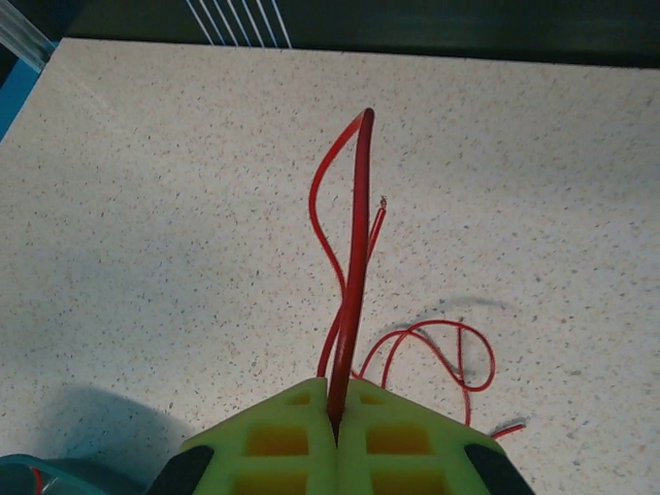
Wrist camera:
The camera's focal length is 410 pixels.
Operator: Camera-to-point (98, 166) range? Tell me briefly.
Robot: The estimated depth of point (98, 166) from the camera is 48.0 cm.
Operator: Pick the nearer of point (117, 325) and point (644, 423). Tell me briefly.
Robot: Comparing point (117, 325) with point (644, 423), the nearer to the camera is point (644, 423).
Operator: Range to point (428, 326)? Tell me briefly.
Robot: Looking through the camera, point (428, 326) is about 33.1 cm away.
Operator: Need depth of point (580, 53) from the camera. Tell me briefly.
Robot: Along the camera's viewing axis, point (580, 53) is 37.5 cm out.
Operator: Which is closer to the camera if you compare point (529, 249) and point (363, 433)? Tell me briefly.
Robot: For point (529, 249) versus point (363, 433), closer to the camera is point (363, 433).
